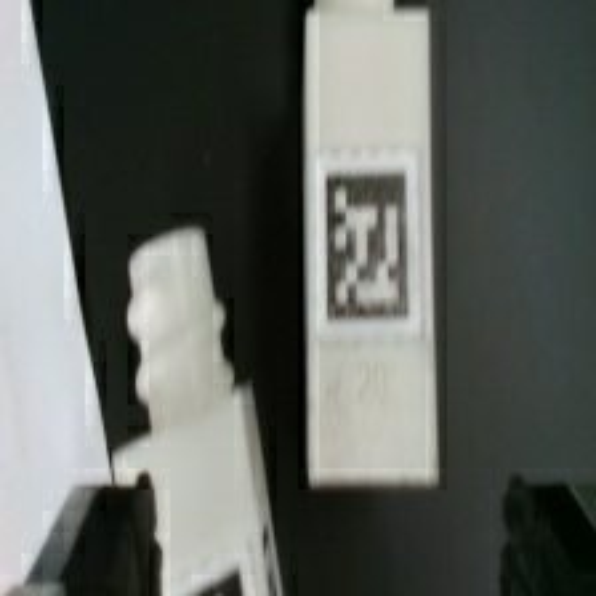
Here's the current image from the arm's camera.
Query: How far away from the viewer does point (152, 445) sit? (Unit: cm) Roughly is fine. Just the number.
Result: 10
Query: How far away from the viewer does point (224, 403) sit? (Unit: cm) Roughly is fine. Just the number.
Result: 10
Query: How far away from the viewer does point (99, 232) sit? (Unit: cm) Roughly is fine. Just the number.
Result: 13
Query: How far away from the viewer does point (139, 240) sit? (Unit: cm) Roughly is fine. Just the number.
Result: 13
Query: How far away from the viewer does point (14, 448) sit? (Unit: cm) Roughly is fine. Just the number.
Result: 13
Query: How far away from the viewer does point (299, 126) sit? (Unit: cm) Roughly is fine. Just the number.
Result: 13
